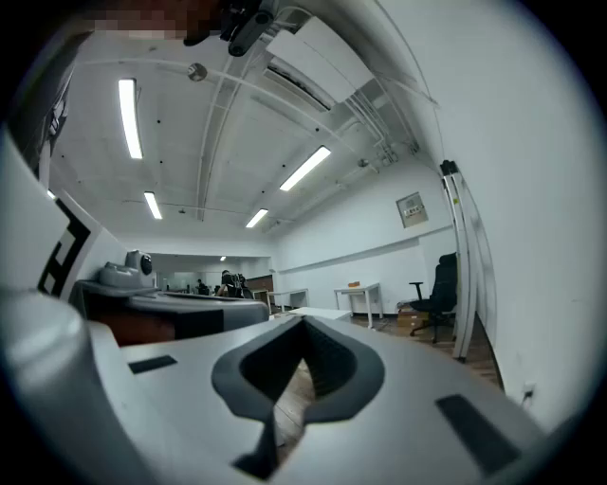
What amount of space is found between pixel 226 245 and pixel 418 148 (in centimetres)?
584.6

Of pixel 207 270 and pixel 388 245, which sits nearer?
pixel 388 245

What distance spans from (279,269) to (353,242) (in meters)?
3.30

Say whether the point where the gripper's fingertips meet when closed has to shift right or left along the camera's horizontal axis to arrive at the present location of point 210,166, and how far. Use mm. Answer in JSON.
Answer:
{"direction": "left", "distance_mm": 1853}

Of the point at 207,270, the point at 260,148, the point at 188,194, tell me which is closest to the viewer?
the point at 260,148

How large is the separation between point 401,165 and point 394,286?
239.1cm

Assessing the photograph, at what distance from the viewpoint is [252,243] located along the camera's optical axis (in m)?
5.27

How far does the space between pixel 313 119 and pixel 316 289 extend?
3.88 metres

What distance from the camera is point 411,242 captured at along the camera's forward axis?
2283mm

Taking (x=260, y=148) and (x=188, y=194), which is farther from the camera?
(x=188, y=194)

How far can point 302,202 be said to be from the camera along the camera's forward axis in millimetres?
3897

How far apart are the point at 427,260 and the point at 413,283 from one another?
0.59 metres

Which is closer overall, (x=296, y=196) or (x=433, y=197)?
(x=433, y=197)

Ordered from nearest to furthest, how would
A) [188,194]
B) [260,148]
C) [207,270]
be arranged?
[260,148]
[188,194]
[207,270]

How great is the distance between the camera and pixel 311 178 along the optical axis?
3.18m

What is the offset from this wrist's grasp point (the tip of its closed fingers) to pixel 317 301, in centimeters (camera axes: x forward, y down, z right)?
(389.4, 158.0, 36.9)

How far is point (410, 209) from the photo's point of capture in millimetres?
2226

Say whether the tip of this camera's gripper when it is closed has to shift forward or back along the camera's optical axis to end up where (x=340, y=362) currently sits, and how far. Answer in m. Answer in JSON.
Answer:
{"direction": "back", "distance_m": 0.036}

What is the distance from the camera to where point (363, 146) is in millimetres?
2233

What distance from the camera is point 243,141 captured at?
2.09m

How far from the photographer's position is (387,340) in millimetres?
70

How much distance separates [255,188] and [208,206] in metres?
1.63

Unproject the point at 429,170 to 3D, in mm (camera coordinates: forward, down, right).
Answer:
(1899, -1330, 2209)

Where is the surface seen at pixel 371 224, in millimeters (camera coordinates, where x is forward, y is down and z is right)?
(2828, -433, 1392)

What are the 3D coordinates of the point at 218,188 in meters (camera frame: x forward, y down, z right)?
(3.142, -1.423, -2.158)

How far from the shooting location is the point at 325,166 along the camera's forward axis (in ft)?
9.24

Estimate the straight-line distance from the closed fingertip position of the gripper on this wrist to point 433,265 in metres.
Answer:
2.85
